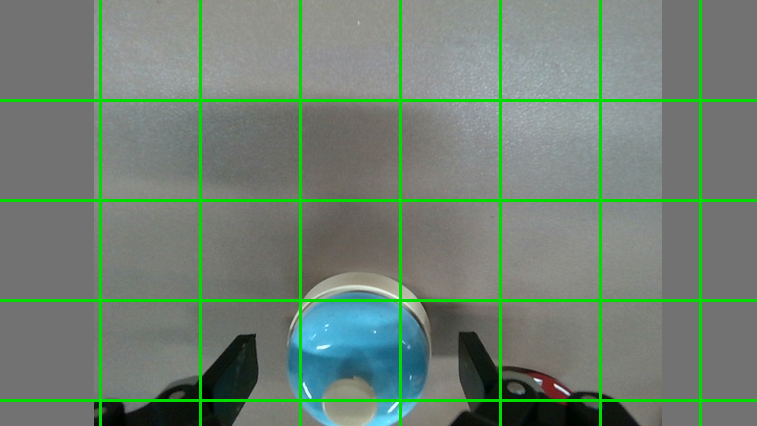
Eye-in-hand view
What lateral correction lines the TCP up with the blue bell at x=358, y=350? right: 0.3 cm
